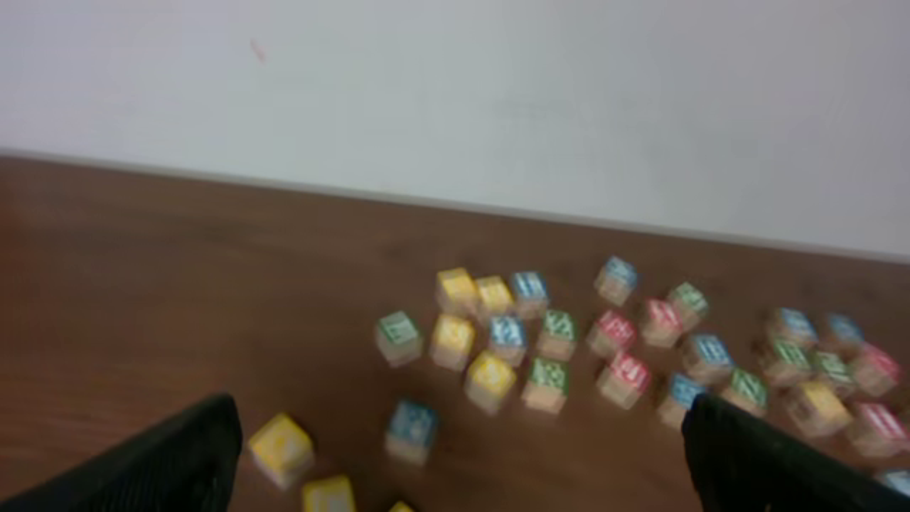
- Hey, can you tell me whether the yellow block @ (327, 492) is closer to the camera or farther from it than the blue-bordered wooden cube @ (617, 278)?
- Closer
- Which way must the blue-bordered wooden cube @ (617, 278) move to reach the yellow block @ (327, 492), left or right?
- Left
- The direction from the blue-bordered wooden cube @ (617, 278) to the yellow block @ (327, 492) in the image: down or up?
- Down
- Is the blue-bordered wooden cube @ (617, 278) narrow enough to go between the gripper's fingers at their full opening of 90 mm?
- Yes
